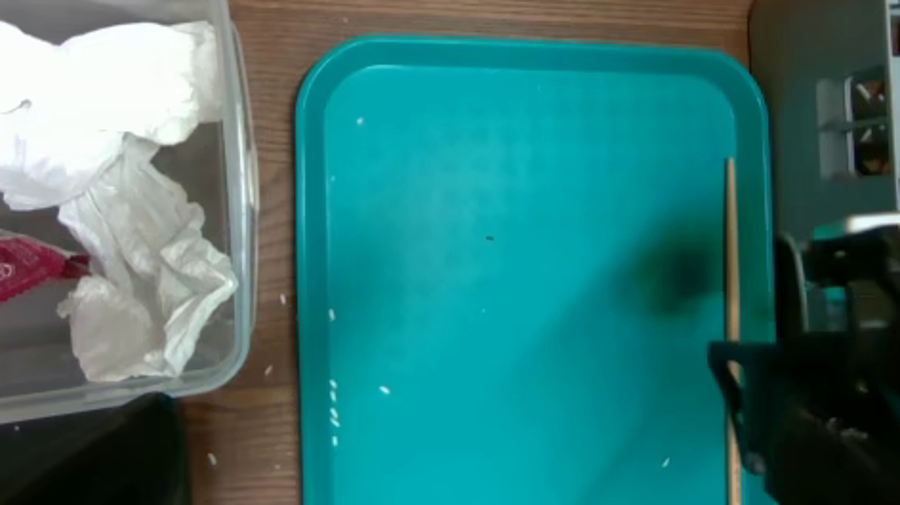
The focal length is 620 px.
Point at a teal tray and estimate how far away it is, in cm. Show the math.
Pixel: (510, 161)
Opposite edges: (300, 294), (771, 294)
Size in the image = 771 - 300 = 471 px
Actual size ≈ 30.3 cm
Depth = focal length · actual size / size in the image = 620 · 30.3 / 471 = 39.9 cm
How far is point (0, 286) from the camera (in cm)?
25.0
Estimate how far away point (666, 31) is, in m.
0.42
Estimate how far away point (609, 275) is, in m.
0.40
